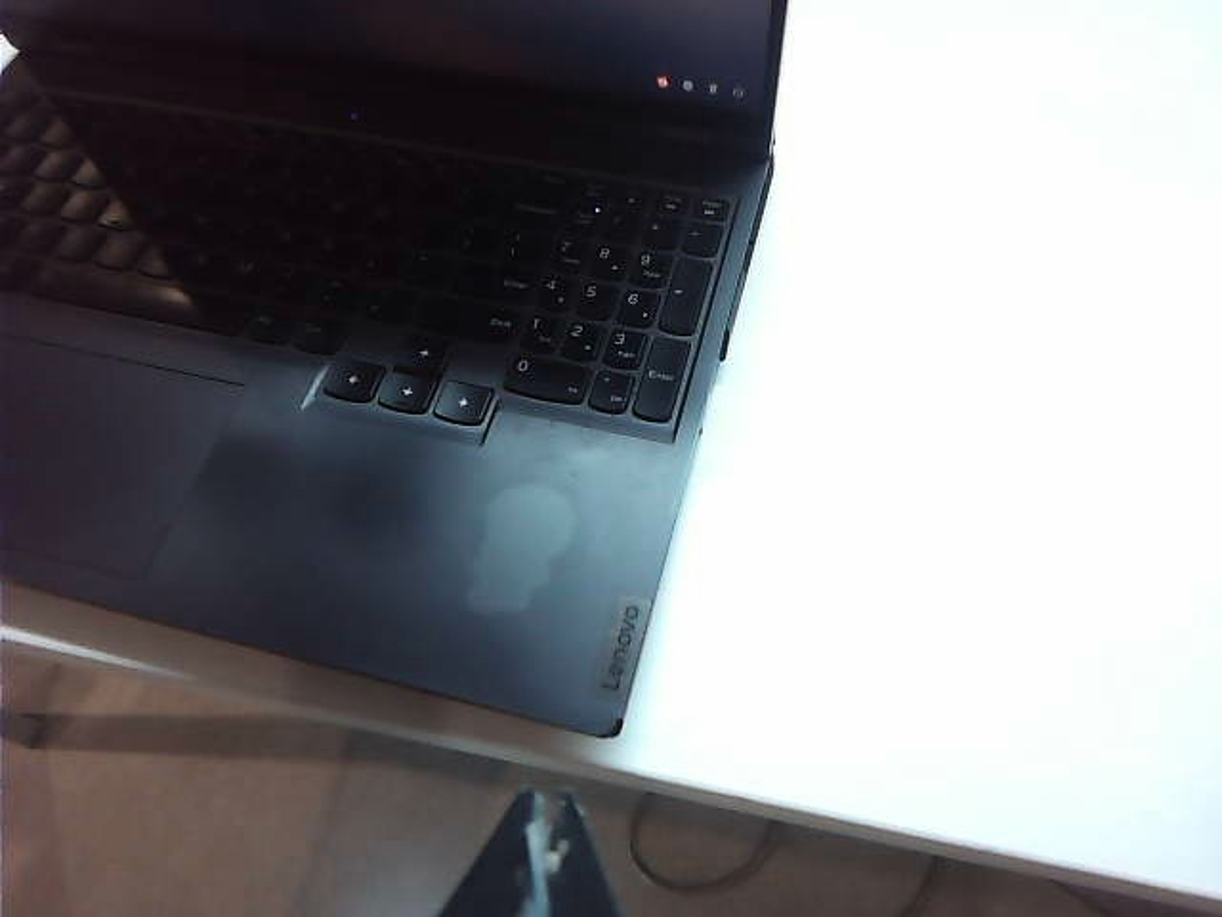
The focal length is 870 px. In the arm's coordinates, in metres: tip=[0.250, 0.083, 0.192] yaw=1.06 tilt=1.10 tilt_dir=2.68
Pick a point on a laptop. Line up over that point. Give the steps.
Laptop: pixel (371, 277)
Spot straight below the gripper: (648, 914)
Error right in the image ≈ -0.104 m
Error up in the image ≈ 0.209 m
Image right, in the arm's axes = (cos(yaw), sin(yaw)) = (cos(1.06), sin(1.06)) = (0.489, 0.872)
Image up, in the arm's axes = (-sin(yaw), cos(yaw)) = (-0.872, 0.489)
Move = error right × image right + error up × image up = -0.104 × (0.489, 0.872) + 0.209 × (-0.872, 0.489) = (-0.233, 0.012) m
New position = tip + move = (0.250, 0.083) + (-0.233, 0.012) = (0.017, 0.095) m
Distance to move = √((-0.233)² + 0.012²) = 0.233 m
Already lined up (within 0.02 m)? 0.233 ≥ 0.02, so no
